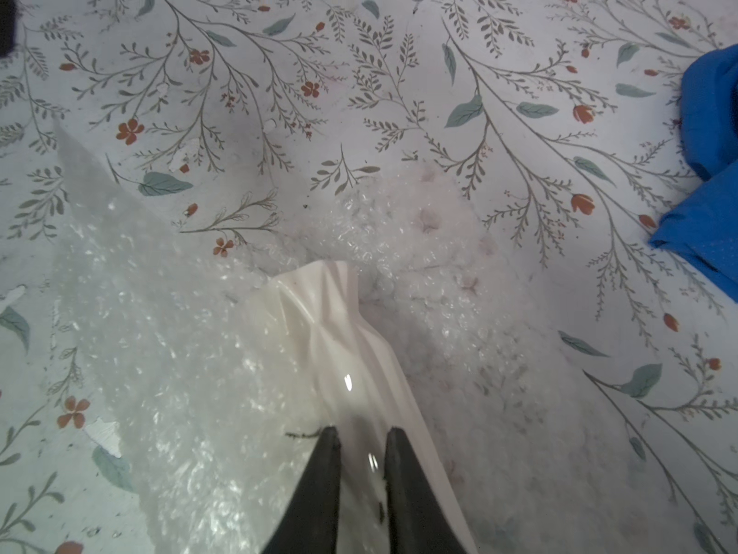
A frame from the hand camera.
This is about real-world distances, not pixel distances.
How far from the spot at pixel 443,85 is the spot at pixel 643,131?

Around 150 mm.

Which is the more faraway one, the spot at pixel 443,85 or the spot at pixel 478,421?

The spot at pixel 443,85.

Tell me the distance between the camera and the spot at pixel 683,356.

Around 177 mm.

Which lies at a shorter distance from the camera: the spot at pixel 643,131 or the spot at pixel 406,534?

The spot at pixel 406,534.

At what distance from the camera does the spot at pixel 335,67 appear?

Around 235 mm.

